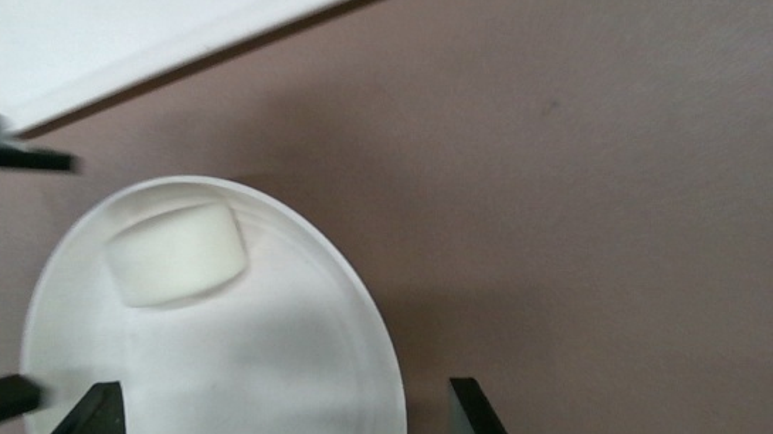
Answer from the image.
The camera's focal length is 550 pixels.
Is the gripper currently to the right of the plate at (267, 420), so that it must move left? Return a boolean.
true
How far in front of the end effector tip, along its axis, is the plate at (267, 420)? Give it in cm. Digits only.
6.9
